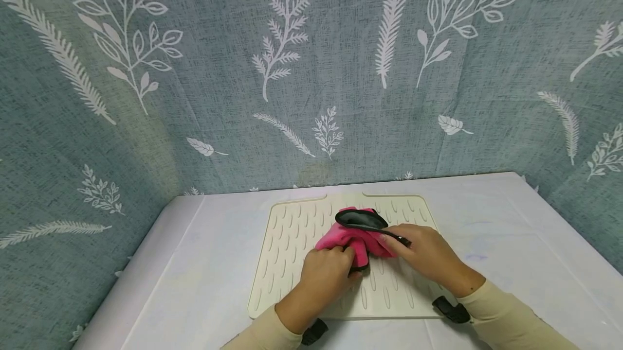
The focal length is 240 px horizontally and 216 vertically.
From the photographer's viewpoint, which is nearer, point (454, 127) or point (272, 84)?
point (272, 84)

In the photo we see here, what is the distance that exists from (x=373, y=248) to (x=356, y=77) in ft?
1.297

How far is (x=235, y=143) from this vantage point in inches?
23.40

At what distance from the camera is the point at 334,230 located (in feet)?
1.556

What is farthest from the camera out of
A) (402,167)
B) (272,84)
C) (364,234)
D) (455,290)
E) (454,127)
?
(402,167)

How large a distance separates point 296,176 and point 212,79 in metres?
0.326

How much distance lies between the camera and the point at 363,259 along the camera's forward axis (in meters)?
0.453

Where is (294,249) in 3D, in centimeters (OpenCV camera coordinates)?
(-5.6, 18.6, 52.9)

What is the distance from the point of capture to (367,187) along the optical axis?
0.661 m

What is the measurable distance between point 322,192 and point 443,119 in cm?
36.3

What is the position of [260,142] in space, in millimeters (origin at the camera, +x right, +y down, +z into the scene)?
(-149, -92, 602)

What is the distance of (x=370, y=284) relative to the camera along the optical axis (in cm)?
44.9

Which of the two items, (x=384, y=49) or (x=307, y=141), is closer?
(x=384, y=49)

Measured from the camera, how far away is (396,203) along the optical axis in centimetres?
60.0

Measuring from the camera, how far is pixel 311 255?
40.6 cm

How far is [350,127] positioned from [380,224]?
10.30 inches

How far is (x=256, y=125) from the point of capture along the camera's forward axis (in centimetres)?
56.9

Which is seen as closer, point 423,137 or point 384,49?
point 384,49

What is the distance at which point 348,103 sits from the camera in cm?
53.9

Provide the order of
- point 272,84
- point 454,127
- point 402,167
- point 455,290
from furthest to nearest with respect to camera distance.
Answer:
point 402,167
point 454,127
point 272,84
point 455,290

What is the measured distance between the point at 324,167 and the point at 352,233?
9.98 inches

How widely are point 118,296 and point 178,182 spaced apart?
32.6 cm

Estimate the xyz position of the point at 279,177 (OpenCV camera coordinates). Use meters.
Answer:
(-0.113, 0.008, 0.674)
